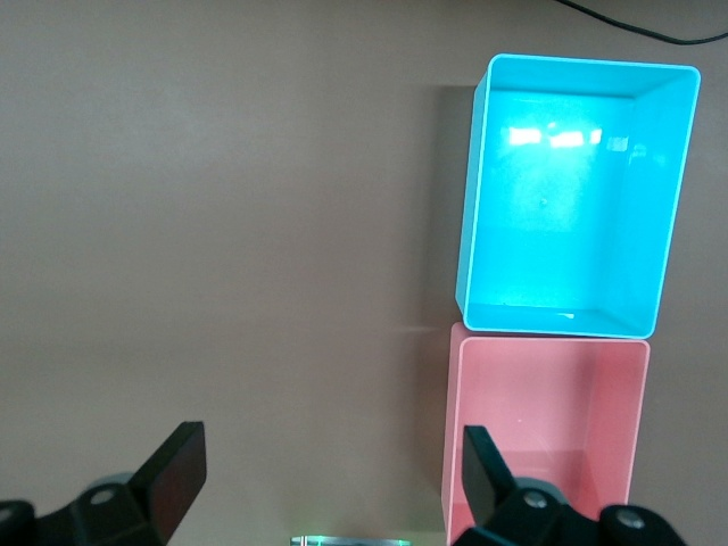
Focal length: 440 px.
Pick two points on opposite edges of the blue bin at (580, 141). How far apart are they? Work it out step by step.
Actual size ≈ 32.7 cm
Edge pixels: (563, 334), (589, 60)
Apparent size = sqrt((589 - 563)^2 + (334 - 60)^2) = 275 px
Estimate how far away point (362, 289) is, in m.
0.635
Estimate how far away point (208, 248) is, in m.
0.623
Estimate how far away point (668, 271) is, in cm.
63.3
